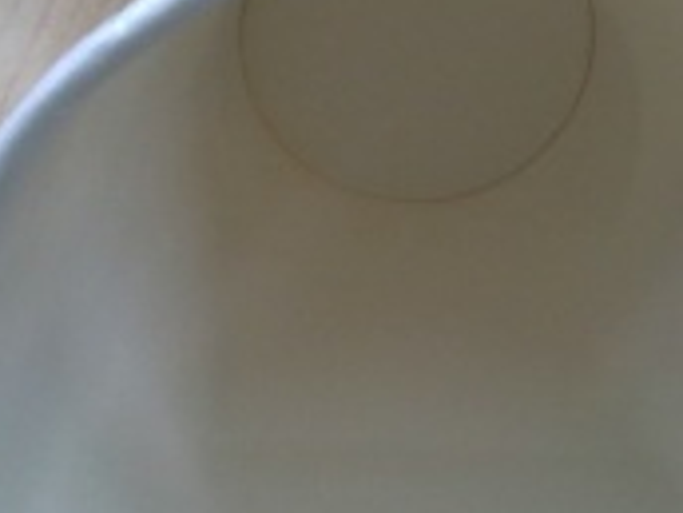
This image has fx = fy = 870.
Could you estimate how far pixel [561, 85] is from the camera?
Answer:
11.1cm
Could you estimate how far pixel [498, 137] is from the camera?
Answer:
12.1cm
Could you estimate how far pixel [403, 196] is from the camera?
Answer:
13.2cm
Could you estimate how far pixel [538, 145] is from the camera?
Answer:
12.0cm
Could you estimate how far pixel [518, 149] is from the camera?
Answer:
12.1cm
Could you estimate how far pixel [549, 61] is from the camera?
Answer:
11.0cm
